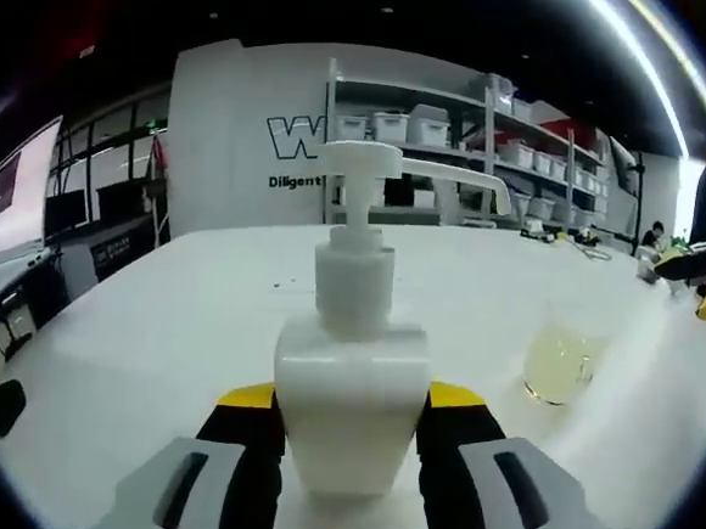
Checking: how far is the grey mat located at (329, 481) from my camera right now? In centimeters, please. There isn't a grey mat in this view.
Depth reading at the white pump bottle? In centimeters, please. 8.3 cm
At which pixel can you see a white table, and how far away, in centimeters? (175, 333), 27.7 cm
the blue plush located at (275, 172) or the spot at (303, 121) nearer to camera I can't see the blue plush here.
